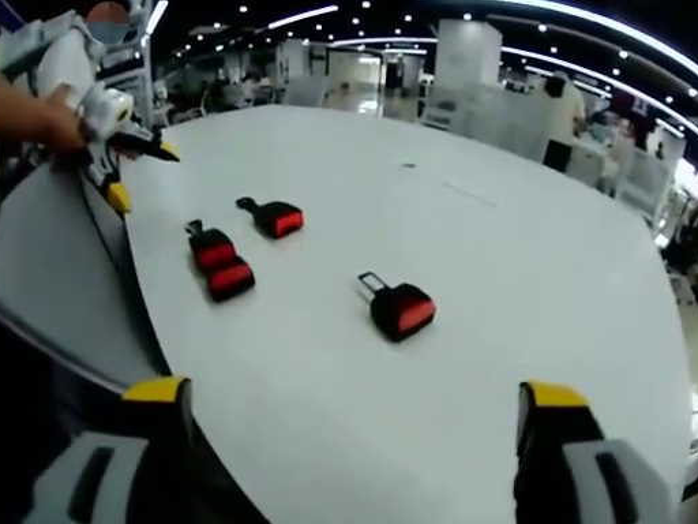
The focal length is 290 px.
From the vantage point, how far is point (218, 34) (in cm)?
410.1

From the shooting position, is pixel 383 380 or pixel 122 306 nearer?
pixel 383 380

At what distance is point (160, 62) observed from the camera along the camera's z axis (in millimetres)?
3839

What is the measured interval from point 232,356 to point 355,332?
0.383 ft

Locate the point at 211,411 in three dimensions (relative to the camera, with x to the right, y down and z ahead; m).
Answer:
(-0.108, 0.120, 0.190)

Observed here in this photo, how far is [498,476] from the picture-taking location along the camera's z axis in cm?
15.0

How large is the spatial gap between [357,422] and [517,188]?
0.678 m

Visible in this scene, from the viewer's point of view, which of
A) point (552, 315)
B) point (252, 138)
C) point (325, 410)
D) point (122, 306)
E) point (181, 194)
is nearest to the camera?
point (325, 410)

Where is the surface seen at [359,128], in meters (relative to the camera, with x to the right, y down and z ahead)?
(0.043, -0.531, 1.068)

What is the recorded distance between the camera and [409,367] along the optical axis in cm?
23.7

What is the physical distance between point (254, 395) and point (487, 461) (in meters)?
0.193

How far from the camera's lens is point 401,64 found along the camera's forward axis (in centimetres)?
450.1

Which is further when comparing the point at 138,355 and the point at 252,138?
the point at 252,138

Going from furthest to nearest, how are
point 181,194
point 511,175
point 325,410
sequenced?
1. point 511,175
2. point 181,194
3. point 325,410

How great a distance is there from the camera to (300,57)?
4.724 metres

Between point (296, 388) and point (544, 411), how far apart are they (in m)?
0.190

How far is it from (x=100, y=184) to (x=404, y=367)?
454 mm

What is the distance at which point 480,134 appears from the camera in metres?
1.116

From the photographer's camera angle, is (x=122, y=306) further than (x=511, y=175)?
No

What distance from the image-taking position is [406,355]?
0.814ft

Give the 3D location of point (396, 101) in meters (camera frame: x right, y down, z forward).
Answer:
(0.911, -3.041, 4.845)

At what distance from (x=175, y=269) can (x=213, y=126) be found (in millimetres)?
1201

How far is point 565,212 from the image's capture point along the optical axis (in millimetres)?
548
